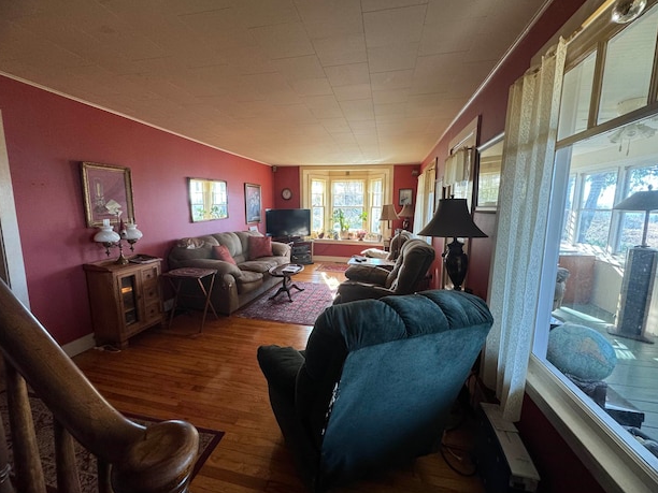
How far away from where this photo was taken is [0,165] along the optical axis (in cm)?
203

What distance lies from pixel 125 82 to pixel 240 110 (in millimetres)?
962

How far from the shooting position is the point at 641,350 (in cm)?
118

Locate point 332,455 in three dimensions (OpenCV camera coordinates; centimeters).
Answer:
(2, 95, 126)

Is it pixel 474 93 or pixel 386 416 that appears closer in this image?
pixel 386 416

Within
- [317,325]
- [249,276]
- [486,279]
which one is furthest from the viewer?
[249,276]

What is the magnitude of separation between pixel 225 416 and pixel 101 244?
7.19 feet

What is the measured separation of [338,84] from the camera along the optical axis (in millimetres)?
2262

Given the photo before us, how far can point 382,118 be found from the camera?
314 centimetres

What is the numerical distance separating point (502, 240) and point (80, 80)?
127 inches

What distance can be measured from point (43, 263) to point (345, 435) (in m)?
2.83

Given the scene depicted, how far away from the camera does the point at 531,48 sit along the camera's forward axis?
5.10 ft

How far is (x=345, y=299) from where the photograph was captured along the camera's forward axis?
9.70 ft

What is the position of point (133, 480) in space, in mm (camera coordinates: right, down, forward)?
(-286, 343, 400)

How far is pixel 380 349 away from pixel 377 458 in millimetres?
777

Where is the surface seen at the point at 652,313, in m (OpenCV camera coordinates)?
(1.25, 0.26, 1.10)

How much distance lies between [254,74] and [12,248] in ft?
7.54

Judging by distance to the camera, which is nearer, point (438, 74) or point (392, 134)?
point (438, 74)

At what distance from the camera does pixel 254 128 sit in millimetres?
3475

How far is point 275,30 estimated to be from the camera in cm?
157

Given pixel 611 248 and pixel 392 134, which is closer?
pixel 611 248

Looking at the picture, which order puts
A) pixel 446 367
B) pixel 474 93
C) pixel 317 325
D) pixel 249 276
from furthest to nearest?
pixel 249 276 > pixel 474 93 > pixel 446 367 > pixel 317 325

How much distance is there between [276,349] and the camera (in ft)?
5.21
